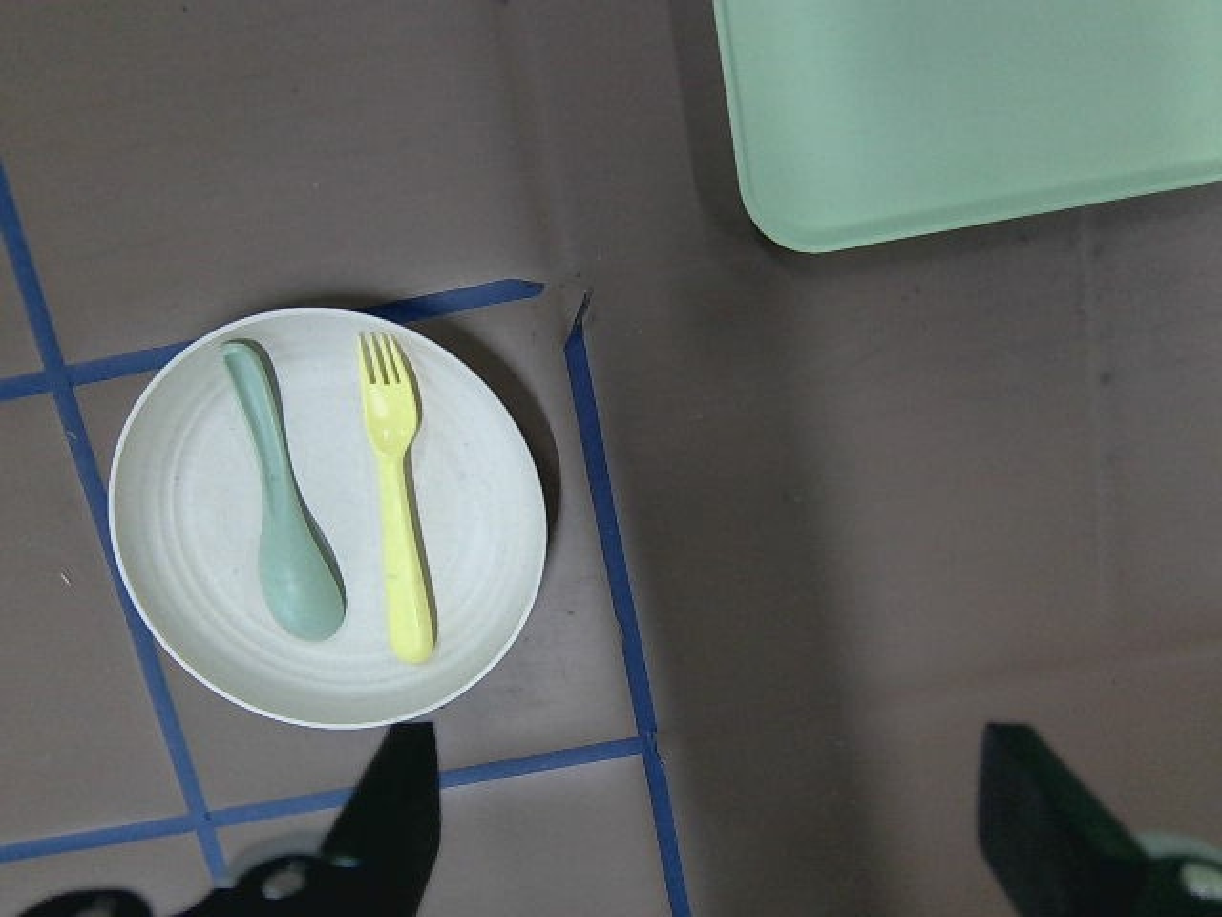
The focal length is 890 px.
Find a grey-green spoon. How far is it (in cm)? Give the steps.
Pixel: (302, 591)
Endpoints: (226, 342), (317, 638)
Size in pixels = √((317 − 226)² + (638 − 342)²) = 310 px
Real size ≈ 15.0 cm
Distance = focal length × real size / size in pixels = 890 × 15.0 / 310 = 43.1 cm
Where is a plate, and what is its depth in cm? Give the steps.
Pixel: (184, 472)
Endpoints: (109, 517), (545, 517)
Size in pixels = 545 − 109 = 436 px
Real size ≈ 20.1 cm
Distance = focal length × real size / size in pixels = 890 × 20.1 / 436 = 41.0 cm
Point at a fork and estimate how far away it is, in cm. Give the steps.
Pixel: (388, 386)
Endpoints: (384, 334), (416, 661)
Size in pixels = √((416 − 384)² + (661 − 334)²) = 329 px
Real size ≈ 16.0 cm
Distance = focal length × real size / size in pixels = 890 × 16.0 / 329 = 43.3 cm
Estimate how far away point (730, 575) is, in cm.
45.1
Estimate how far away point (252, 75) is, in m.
0.388
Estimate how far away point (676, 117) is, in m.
0.397
